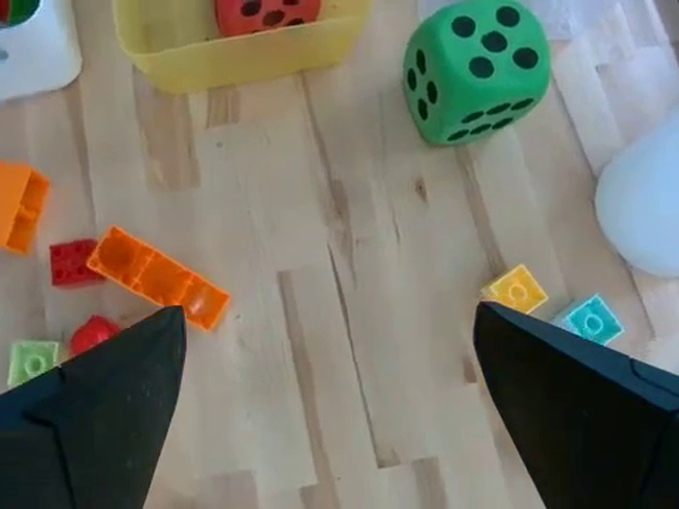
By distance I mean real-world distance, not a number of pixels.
The segment joining the spot at (587, 96) and the spot at (164, 340) has a length of forty-three centimetres.
From where the picture was taken, the spot at (654, 375) is about seven centimetres away.
Seen from the camera, the spot at (587, 96) lies at a depth of forty-one centimetres.
Looking at the spot at (289, 443) and the spot at (164, 340), what sits nearer the lens is the spot at (164, 340).
The distance from the spot at (606, 341) to the spot at (654, 375) is thirty-one centimetres.
The camera is separated from the spot at (606, 341) by thirty-five centimetres.
